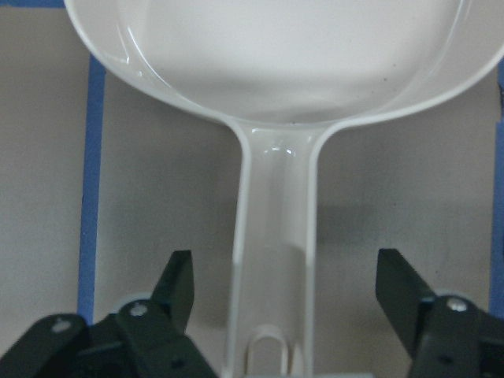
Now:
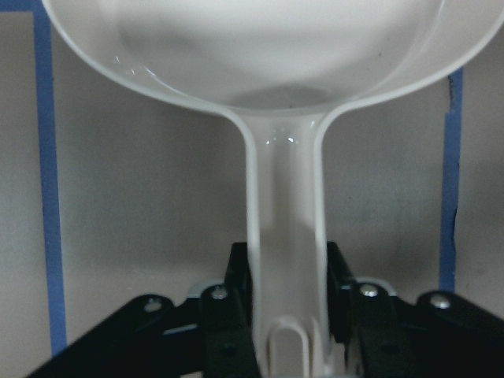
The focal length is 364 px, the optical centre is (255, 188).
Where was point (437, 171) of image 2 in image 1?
[487, 182]
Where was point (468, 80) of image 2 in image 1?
out of view
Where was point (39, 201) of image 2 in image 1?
[79, 200]
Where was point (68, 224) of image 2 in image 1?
[105, 223]
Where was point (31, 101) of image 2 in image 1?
[79, 102]
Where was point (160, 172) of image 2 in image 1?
[199, 174]
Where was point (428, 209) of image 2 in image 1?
[478, 223]
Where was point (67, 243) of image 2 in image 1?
[103, 243]
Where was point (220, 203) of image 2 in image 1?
hidden
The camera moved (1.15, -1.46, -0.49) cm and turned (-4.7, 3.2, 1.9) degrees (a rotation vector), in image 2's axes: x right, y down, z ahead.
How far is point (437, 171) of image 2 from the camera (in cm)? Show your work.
In image 1: (487, 182)
Lens distortion: small
With the camera's turn undone = (487, 182) rotated by (4.7, -3.2, -1.9) degrees = (460, 146)
Disparity in y = 146 - 171 = -25 px
Pixels from centre = 146 - 188 = -42 px
Depth = (focal length · move down - pixels from centre · move ahead) / disparity = (364 · (-1.46) - (-42) · (-0.49)) / (-25) = (-531.44 - 20.58) / (-25) = -552.02 / (-25) = 22.1 cm
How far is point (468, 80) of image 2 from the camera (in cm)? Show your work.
In image 1: out of view, so can't triangulate
Depth ≈ 22.3 cm
